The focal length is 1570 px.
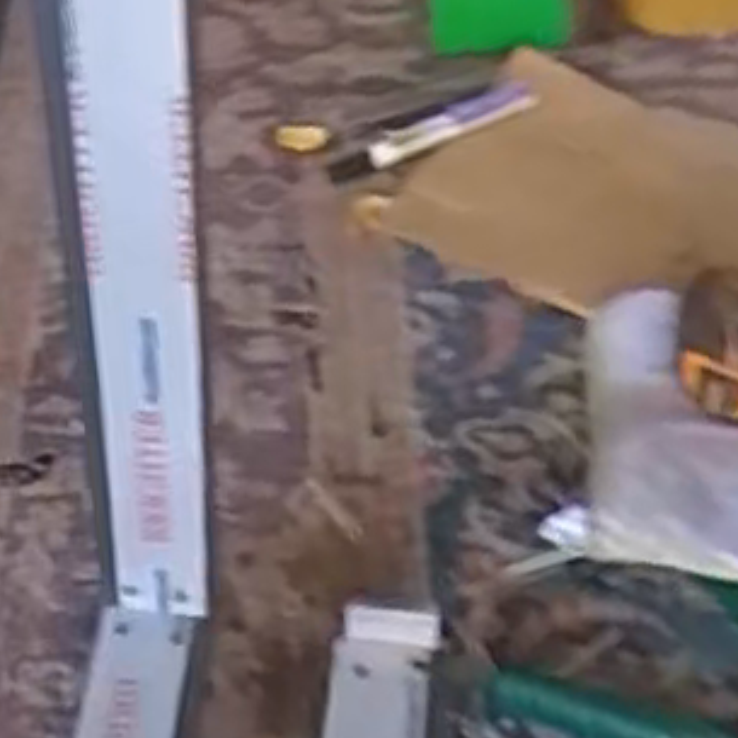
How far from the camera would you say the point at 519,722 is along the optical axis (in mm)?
684

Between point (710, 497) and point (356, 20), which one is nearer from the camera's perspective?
point (710, 497)

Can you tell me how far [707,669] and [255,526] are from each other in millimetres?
217

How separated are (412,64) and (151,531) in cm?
48.8

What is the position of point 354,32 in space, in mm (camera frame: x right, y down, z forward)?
(-11, -230, 1083)

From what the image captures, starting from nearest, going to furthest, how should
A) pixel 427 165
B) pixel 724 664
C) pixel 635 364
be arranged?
pixel 724 664 → pixel 635 364 → pixel 427 165

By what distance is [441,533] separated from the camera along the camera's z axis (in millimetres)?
761

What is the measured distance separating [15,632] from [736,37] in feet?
2.038

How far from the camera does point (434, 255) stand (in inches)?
35.87

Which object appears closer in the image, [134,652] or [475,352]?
[134,652]

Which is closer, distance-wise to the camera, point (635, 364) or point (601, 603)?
point (601, 603)

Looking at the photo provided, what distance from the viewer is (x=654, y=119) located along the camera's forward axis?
0.994m

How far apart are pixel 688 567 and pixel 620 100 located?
37.1 cm

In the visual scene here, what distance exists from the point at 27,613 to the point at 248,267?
0.830ft

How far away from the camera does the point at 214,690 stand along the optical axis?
702mm

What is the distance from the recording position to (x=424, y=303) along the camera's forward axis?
885mm

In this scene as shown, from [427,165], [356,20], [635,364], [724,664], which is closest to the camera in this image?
[724,664]

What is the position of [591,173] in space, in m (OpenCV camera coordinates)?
(0.130, -0.116, 0.954)

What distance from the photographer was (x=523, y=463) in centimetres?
80.4

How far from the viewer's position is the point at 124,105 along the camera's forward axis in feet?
1.674

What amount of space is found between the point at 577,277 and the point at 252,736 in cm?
34.9

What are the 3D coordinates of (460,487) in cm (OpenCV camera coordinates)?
(4.5, 5.9, 78.6)

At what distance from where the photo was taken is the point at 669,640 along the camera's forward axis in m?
0.723
